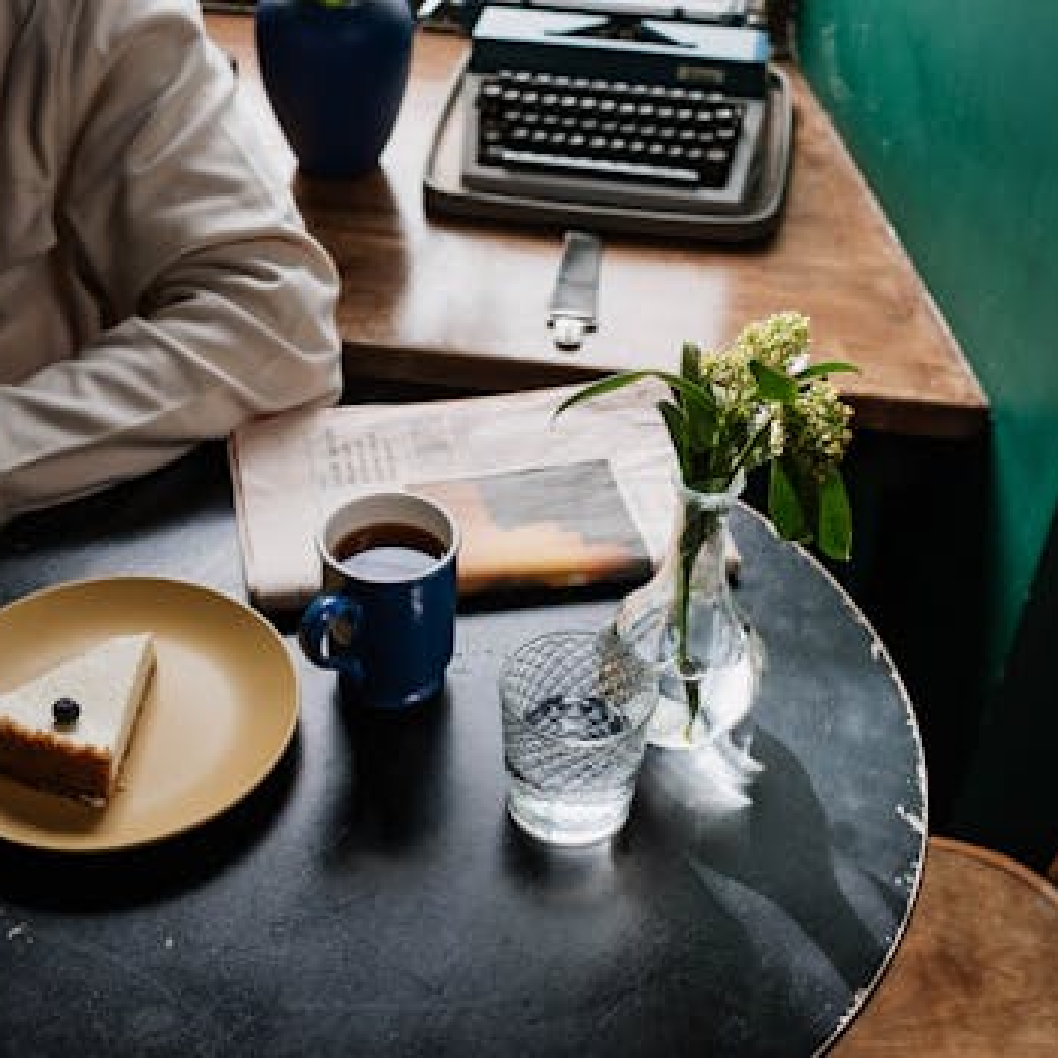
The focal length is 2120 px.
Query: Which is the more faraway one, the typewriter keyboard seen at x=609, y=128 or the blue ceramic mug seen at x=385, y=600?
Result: The typewriter keyboard
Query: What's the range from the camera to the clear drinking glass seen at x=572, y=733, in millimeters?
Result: 1111 mm
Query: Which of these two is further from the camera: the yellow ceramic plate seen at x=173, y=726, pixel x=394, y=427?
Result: Pixel x=394, y=427
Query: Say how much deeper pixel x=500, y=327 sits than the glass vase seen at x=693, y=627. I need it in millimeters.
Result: 390 mm
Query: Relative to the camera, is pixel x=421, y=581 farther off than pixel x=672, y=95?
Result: No
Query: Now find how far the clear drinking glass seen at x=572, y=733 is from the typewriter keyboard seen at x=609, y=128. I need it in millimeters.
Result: 720 mm
